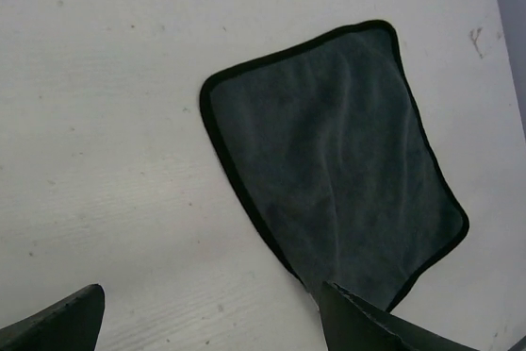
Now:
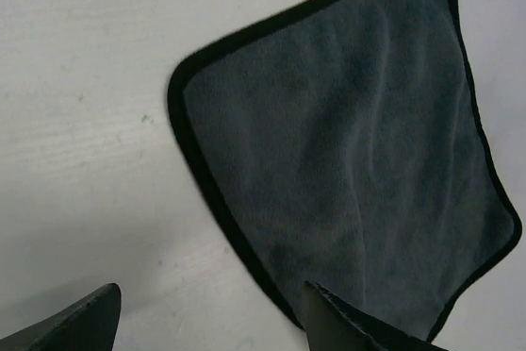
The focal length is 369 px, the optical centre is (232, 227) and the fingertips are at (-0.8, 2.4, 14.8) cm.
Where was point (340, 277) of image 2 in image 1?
[319, 232]
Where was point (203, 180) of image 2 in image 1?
[220, 151]
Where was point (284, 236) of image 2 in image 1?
[276, 196]
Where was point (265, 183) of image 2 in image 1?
[263, 159]
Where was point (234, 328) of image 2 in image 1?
[240, 259]
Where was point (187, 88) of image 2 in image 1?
[212, 92]
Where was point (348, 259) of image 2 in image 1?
[324, 219]
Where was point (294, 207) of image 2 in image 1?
[283, 176]
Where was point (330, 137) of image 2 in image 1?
[308, 134]
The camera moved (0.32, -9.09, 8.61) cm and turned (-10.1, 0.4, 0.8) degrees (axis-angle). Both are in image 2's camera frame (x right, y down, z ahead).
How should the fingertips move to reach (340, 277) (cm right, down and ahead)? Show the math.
In image 1: (319, 232)
Lens distortion: small
Corrected for the turn = (319, 232) rotated by (10.1, -0.4, -0.8) degrees = (317, 165)
Disparity in y = 165 - 277 = -112 px
Pixels from centre = 165 - 227 = -62 px
Depth = (focal length * move down - pixels from centre * move ahead) / disparity = (369 * (-9.09) - (-62) * 8.61) / (-112) = (-3354.21 - (-533.82)) / (-112) = -2820.39 / (-112) = 25.2 cm
Right of the camera = (x - centre x) * depth / focal length = (340 - 232) * 25.2 / 369 = 7.4 cm
Down from the camera = (y - centre y) * depth / focal length = (277 - 227) * 25.2 / 369 = 3.4 cm
Offset = (right, down, depth) - fingertips = (7.4, 3.4, 25.2) - (-0.8, 2.4, 14.8) = (8.2, 1.0, 10.4) cm
Between the fingers? no
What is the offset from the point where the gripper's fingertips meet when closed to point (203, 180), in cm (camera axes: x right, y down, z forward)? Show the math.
In image 1: (220, 151)
Lens distortion: small
Corrected for the turn = (220, 151) rotated by (10.1, -0.4, -0.8) degrees = (215, 80)
Disparity in y = 80 - 180 = -100 px
Pixels from centre = 80 - 227 = -147 px
Depth = (focal length * move down - pixels from centre * move ahead) / disparity = (369 * (-9.09) - (-147) * 8.61) / (-100) = (-3354.21 - (-1265.67)) / (-100) = -2088.54 / (-100) = 20.9 cm
Right of the camera = (x - centre x) * depth / focal length = (203 - 232) * 20.9 / 369 = -1.6 cm
Down from the camera = (y - centre y) * depth / focal length = (180 - 227) * 20.9 / 369 = -2.7 cm
Offset = (right, down, depth) - fingertips = (-1.6, -2.7, 20.9) - (-0.8, 2.4, 14.8) = (-0.8, -5.1, 6.1) cm
Between the fingers? no
